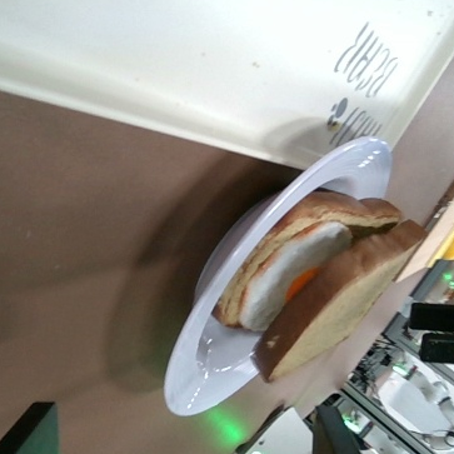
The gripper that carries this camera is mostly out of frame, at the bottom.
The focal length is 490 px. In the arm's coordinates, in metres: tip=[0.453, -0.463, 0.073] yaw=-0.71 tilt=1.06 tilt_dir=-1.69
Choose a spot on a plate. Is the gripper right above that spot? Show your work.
Plate: pixel (210, 365)
Going straight down, the gripper lands at: (51, 296)
Gap right in the picture: about 0.066 m
Gap up in the picture: about -0.135 m
Picture right, in the arm's axes = (cos(yaw), sin(yaw)) = (cos(-0.71), sin(-0.71)) = (0.758, -0.652)
Picture up, in the arm's axes = (-sin(yaw), cos(yaw)) = (0.652, 0.758)
Move = gap right * picture right + gap up * picture up = 0.066 * (0.758, -0.652) + (-0.135) * (0.652, 0.758) = (-0.038, -0.145) m
Goal = tip + move = (0.453, -0.463) + (-0.038, -0.145) = (0.415, -0.608) m
Length of the move = sqrt((-0.038)^2 + (-0.145)^2) = 0.150 m
Lined up (within 0.02 m)? 0.150 >= 0.02, so no
